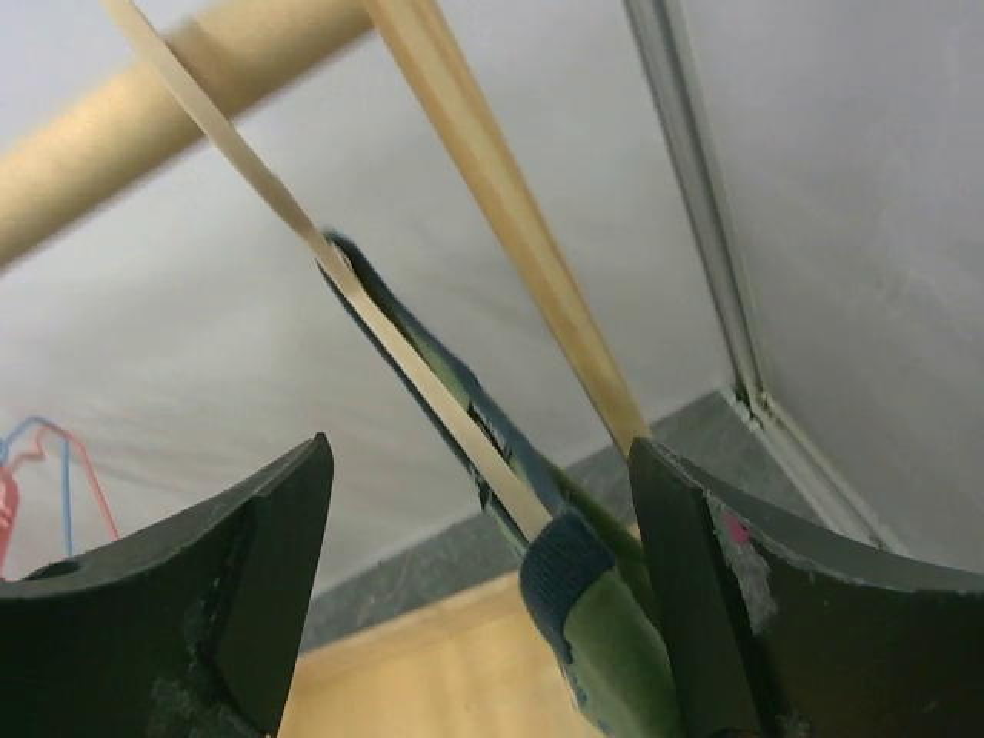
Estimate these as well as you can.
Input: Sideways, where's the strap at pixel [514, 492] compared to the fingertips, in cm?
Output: 0.8 cm to the right
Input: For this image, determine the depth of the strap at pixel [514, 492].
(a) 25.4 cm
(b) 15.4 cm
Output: (b)
